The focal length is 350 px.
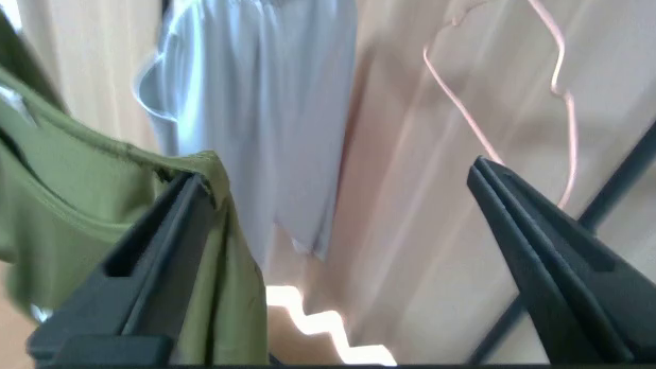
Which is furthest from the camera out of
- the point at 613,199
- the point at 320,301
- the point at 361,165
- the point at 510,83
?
the point at 320,301

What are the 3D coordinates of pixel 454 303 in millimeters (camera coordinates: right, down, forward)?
(312, 294, 857)

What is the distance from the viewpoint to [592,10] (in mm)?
505

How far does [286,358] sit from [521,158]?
2.561ft

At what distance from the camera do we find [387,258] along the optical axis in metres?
0.89

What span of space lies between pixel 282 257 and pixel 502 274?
607 mm

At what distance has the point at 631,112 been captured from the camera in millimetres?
540

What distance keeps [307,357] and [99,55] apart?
107.2cm

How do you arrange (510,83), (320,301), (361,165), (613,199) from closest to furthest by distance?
(613,199) < (510,83) < (361,165) < (320,301)

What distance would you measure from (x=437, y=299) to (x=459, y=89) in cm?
52.3

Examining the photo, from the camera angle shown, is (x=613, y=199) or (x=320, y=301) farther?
(x=320, y=301)

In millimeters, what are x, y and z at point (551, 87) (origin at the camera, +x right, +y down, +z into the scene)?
(364, -158, 569)

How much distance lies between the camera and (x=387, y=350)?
1.04 meters

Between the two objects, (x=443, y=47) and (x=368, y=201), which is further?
(x=368, y=201)

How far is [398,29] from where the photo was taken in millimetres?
630

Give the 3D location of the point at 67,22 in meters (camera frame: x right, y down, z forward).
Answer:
(-0.772, -0.480, 1.006)

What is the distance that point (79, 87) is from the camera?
1.13 meters

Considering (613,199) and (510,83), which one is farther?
(510,83)

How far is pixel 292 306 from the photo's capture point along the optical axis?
3.560ft

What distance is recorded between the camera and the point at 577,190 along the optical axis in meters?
0.62

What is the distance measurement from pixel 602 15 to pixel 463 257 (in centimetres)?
50.7

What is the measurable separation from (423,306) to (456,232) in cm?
25.9

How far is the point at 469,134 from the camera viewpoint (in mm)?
662
